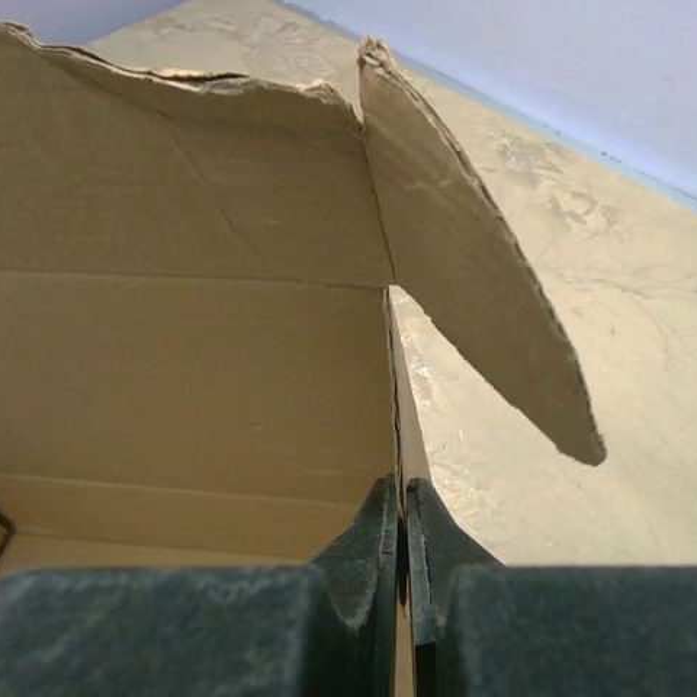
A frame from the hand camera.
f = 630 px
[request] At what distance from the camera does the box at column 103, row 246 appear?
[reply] about 121mm
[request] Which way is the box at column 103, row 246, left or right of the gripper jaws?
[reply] left
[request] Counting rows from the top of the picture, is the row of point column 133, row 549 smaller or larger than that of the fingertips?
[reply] larger
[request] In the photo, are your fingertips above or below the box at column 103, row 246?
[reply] below
